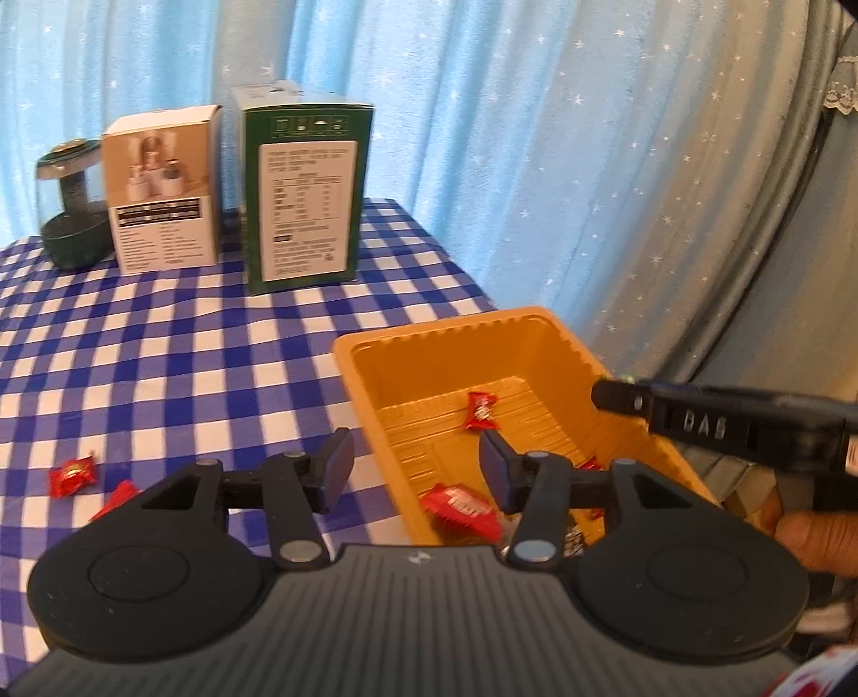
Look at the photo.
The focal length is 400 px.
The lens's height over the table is 264 mm.
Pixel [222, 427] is 0 mm above the table.
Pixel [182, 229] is 49 mm above the table.
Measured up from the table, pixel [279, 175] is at 133 mm.
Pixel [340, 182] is 122 mm above the table.
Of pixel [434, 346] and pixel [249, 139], pixel [434, 346] is lower.
